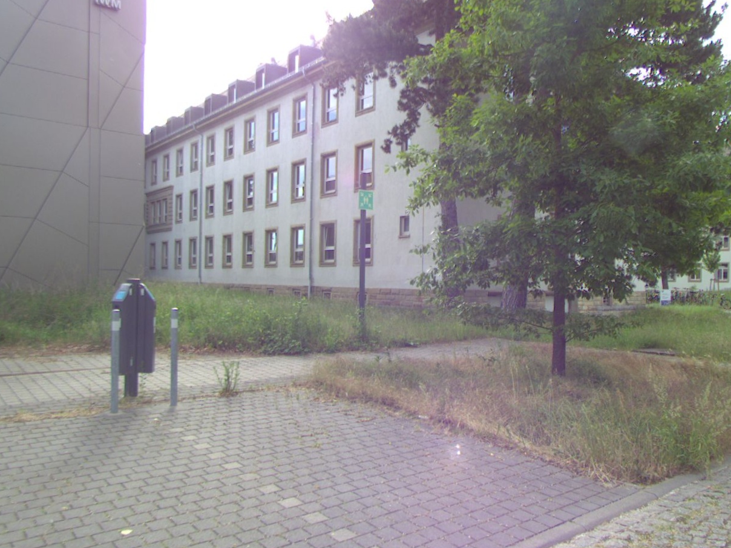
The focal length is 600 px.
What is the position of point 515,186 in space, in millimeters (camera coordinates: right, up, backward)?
(2069, 1156, -8235)

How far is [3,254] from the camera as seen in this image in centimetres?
1485

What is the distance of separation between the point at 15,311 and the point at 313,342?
5762 mm

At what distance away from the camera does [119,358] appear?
281 inches

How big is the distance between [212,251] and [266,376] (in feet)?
112

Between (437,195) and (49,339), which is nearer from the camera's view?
(437,195)

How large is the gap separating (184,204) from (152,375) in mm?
39295

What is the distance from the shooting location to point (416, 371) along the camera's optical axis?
27.0ft

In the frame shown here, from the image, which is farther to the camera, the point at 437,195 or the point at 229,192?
the point at 229,192

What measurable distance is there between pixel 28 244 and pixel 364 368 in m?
10.8

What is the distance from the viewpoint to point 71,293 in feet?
45.1

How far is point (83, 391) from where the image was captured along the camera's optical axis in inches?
293

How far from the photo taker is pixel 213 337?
11.3 m

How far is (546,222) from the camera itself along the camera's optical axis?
745cm

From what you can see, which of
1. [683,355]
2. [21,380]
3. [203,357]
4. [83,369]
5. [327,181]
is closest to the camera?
[21,380]

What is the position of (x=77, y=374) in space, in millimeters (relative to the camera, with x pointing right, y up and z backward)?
(-4065, -1359, -8494)

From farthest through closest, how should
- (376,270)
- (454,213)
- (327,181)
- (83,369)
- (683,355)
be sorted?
(327,181) → (376,270) → (454,213) → (683,355) → (83,369)

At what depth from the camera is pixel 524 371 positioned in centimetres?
891

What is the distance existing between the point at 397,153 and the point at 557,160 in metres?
2.34

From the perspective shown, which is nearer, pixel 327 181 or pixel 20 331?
pixel 20 331

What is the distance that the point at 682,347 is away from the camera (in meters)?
11.5

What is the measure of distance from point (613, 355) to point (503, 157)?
3870 millimetres

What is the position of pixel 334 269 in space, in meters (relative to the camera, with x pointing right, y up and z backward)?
(-1.53, 0.20, -30.07)
